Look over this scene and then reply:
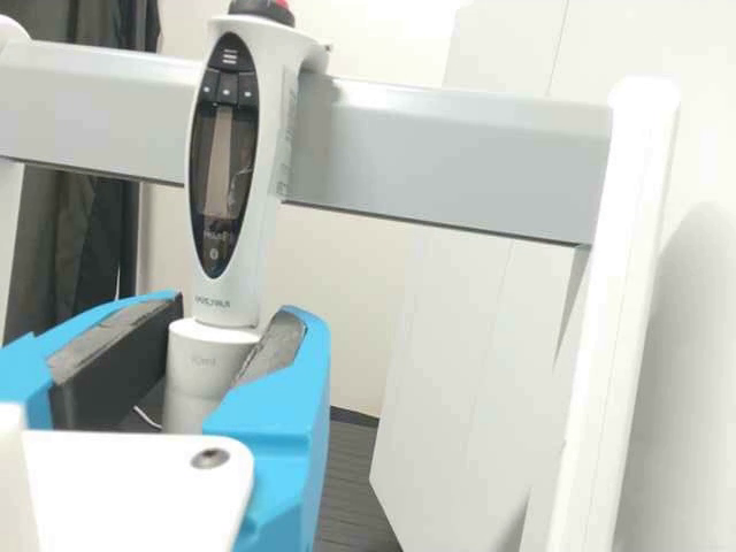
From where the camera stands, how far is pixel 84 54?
20.9cm

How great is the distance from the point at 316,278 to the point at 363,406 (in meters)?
0.283

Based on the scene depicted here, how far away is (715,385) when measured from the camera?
0.194 metres

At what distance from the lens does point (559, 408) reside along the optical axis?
0.178 meters

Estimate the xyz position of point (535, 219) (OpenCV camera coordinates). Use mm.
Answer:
(58, -20, 180)

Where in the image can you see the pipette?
(236, 246)

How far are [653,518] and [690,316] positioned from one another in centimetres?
8.7

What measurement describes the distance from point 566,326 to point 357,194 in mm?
95

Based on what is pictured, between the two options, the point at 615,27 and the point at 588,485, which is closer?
the point at 588,485

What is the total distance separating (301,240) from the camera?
1011 mm

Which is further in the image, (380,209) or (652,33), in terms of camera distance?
(652,33)

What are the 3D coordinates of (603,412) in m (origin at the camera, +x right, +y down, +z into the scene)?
(0.076, 0.045, 0.167)

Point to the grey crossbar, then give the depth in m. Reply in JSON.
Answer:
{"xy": [437, 161], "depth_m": 0.185}

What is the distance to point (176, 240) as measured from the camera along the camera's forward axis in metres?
1.038

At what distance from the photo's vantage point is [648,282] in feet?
0.553

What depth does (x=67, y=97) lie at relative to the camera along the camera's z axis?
0.684 ft

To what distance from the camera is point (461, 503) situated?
326mm

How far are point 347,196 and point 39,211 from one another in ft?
3.354
